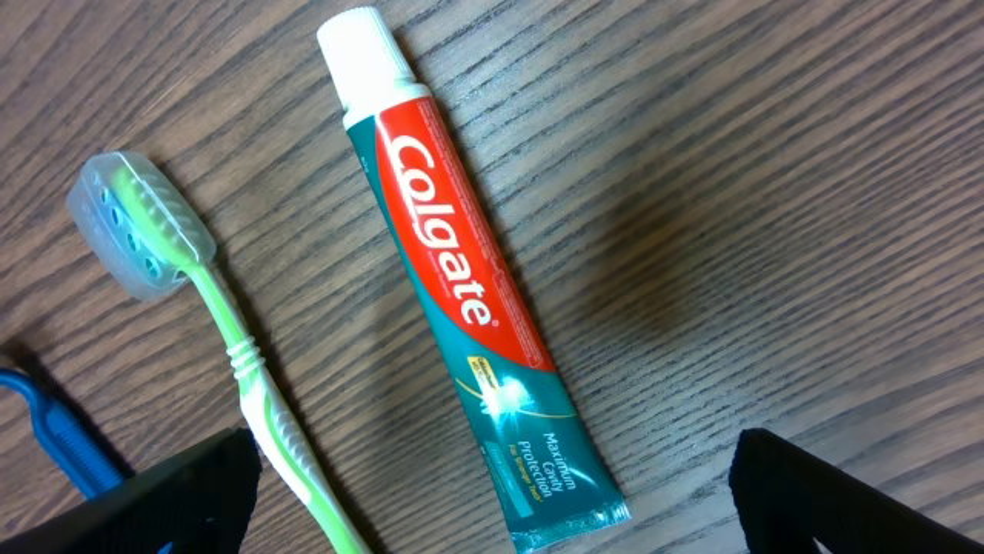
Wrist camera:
Q: If I slice the image with a vertical cut through the gripper, which piece, right or left, would contain the green toothbrush at pixel [145, 231]?
A: Left
Q: Which direction, left or right in the image, do you nudge the green toothbrush at pixel [145, 231] to move it farther from the toothpaste tube at pixel [561, 500]?
A: Left
Q: Suppose the gripper picks items starting from the bottom of the frame and working up. Which of the toothpaste tube at pixel [561, 500] or the green toothbrush at pixel [145, 231] does it pick first?
A: The toothpaste tube
